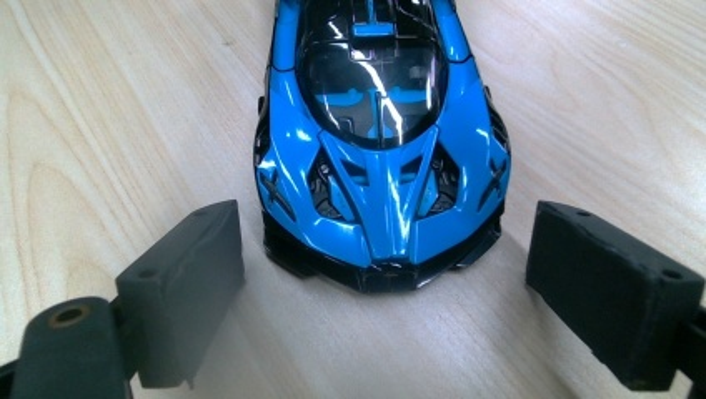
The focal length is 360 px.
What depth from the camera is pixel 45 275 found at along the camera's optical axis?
0.338 feet

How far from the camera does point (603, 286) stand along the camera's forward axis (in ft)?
0.219

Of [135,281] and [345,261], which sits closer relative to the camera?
[135,281]

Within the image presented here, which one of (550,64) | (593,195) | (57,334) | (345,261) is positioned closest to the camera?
(57,334)

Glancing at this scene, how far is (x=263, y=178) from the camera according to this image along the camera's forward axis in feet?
0.301

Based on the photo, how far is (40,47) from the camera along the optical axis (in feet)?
0.496

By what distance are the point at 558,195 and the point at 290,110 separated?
0.285 ft

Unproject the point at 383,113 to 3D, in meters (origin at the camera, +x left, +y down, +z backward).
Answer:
(-0.009, -0.024, -0.100)

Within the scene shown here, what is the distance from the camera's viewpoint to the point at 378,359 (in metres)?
0.092

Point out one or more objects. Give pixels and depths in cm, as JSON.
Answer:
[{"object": "toy car", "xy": [383, 150], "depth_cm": 9.6}]

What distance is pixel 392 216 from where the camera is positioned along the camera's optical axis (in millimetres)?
90

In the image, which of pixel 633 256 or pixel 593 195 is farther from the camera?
pixel 593 195

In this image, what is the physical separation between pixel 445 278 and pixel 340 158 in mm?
44

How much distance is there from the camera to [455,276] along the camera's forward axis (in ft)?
0.334

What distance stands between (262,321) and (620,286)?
80mm

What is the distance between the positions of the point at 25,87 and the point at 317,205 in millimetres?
135

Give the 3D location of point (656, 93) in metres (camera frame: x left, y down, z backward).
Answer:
(-0.114, -0.039, -0.134)

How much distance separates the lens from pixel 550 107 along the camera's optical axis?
132 millimetres
